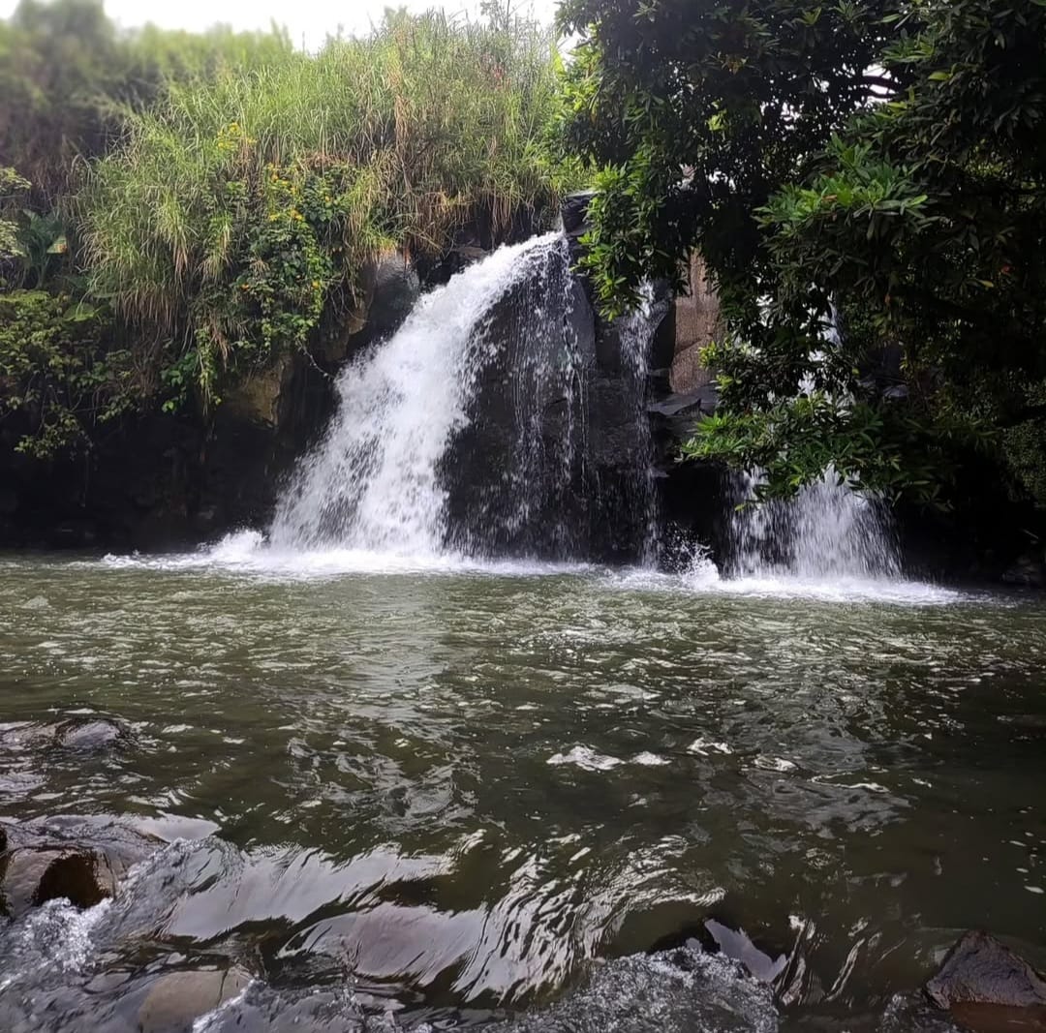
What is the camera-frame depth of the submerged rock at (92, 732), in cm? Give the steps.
Edge pixels: (55, 737), (129, 730)
True span across the view ~ 35.6 cm
Span in pixels = sqrt((129 - 55)**2 + (737 - 730)**2) = 74 px
Focal length ~ 860 px
Depth = focal length * true span / span in pixels = 860 * 35.6 / 74 = 413.7 cm
